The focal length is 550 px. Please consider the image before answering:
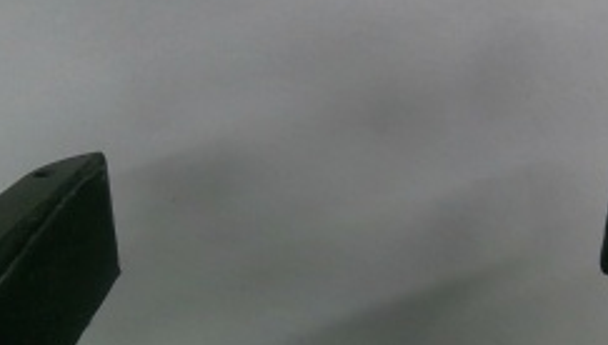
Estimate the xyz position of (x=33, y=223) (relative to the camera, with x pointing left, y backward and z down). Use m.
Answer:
(0.035, -0.070, 0.007)

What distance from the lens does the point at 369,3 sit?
12.7 cm

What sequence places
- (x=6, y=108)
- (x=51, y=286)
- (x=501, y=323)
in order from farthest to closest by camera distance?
(x=501, y=323)
(x=6, y=108)
(x=51, y=286)

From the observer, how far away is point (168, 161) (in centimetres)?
13.2

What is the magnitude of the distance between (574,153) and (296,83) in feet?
0.246

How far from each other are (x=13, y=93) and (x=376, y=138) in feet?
0.284

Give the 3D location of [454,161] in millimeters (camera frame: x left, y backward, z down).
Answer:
(-38, -138, -3)

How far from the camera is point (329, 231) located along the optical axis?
0.460 ft

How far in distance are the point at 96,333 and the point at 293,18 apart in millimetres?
94

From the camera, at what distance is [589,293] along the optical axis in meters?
0.152

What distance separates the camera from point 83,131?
0.421ft

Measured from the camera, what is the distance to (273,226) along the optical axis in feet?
0.454

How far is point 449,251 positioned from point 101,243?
3.58 inches

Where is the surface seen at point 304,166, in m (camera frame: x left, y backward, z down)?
(0.000, -0.135, -0.002)

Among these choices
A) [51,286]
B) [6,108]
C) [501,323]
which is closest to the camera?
[51,286]

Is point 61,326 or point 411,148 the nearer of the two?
point 61,326

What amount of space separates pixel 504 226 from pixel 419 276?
2.6cm

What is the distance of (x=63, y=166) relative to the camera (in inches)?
3.37

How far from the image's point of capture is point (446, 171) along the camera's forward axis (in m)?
0.139

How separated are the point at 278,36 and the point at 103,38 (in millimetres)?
40

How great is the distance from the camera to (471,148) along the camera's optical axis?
0.138 metres

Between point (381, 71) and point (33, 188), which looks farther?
point (381, 71)

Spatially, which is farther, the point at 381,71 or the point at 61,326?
the point at 381,71
